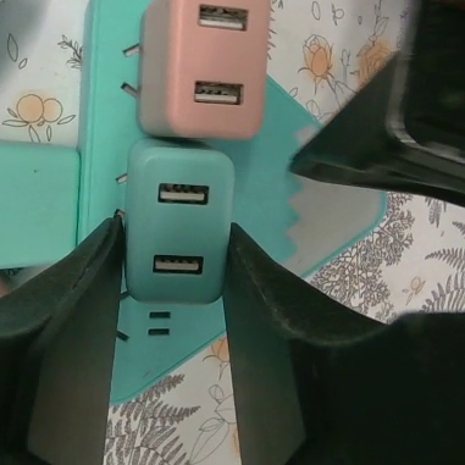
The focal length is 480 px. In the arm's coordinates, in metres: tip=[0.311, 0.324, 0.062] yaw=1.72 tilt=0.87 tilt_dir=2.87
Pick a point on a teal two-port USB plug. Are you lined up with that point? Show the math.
Teal two-port USB plug: at (177, 227)
Going straight down, the gripper lands at: (171, 231)
Gap right in the image ~ -0.009 m
Gap up in the image ~ 0.007 m
Image right, in the arm's axes = (cos(yaw), sin(yaw)) = (cos(1.72), sin(1.72)) = (-0.149, 0.989)
Image up, in the arm's axes = (-sin(yaw), cos(yaw)) = (-0.989, -0.149)
Move = gap right * image right + gap up * image up = -0.009 * (-0.149, 0.989) + 0.007 * (-0.989, -0.149) = (-0.006, -0.010) m
Target = tip + move = (0.311, 0.324) + (-0.006, -0.010) = (0.305, 0.314) m
Distance to move = sqrt((-0.006)**2 + (-0.010)**2) = 0.012 m
Lined up (within 0.02 m)? 0.012 < 0.02, so yes
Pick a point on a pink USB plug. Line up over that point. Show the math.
Pink USB plug: at (205, 56)
Going straight down, the gripper lands at: (171, 231)
Gap right in the image ~ -0.005 m (measured in the arm's xy plane; from this camera angle, the point appears right of the landing spot)
Gap up in the image ~ 0.050 m
Image right, in the arm's axes = (cos(yaw), sin(yaw)) = (cos(1.72), sin(1.72)) = (-0.149, 0.989)
Image up, in the arm's axes = (-sin(yaw), cos(yaw)) = (-0.989, -0.149)
Move = gap right * image right + gap up * image up = -0.005 * (-0.149, 0.989) + 0.050 * (-0.989, -0.149) = (-0.049, -0.012) m
Target = tip + move = (0.311, 0.324) + (-0.049, -0.012) = (0.262, 0.312) m
Distance to move = sqrt((-0.049)**2 + (-0.012)**2) = 0.050 m
Lined up already (within 0.02 m)? 0.050 >= 0.02, so no
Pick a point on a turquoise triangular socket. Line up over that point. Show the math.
Turquoise triangular socket: at (104, 111)
Going straight down, the gripper lands at: (171, 231)
Gap right in the image ~ -0.016 m
Gap up in the image ~ 0.037 m
Image right, in the arm's axes = (cos(yaw), sin(yaw)) = (cos(1.72), sin(1.72)) = (-0.149, 0.989)
Image up, in the arm's axes = (-sin(yaw), cos(yaw)) = (-0.989, -0.149)
Move = gap right * image right + gap up * image up = -0.016 * (-0.149, 0.989) + 0.037 * (-0.989, -0.149) = (-0.034, -0.021) m
Target = tip + move = (0.311, 0.324) + (-0.034, -0.021) = (0.277, 0.303) m
Distance to move = sqrt((-0.034)**2 + (-0.021)**2) = 0.040 m
Lined up already (within 0.02 m)? 0.040 >= 0.02, so no
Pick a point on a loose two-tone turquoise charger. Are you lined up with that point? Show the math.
Loose two-tone turquoise charger: at (10, 203)
Going straight down, the gripper lands at: (171, 231)
Gap right in the image ~ -0.044 m
Gap up in the image ~ 0.009 m
Image right, in the arm's axes = (cos(yaw), sin(yaw)) = (cos(1.72), sin(1.72)) = (-0.149, 0.989)
Image up, in the arm's axes = (-sin(yaw), cos(yaw)) = (-0.989, -0.149)
Move = gap right * image right + gap up * image up = -0.044 * (-0.149, 0.989) + 0.009 * (-0.989, -0.149) = (-0.002, -0.045) m
Target = tip + move = (0.311, 0.324) + (-0.002, -0.045) = (0.309, 0.279) m
Distance to move = sqrt((-0.002)**2 + (-0.045)**2) = 0.045 m
Lined up (within 0.02 m)? 0.045 >= 0.02, so no
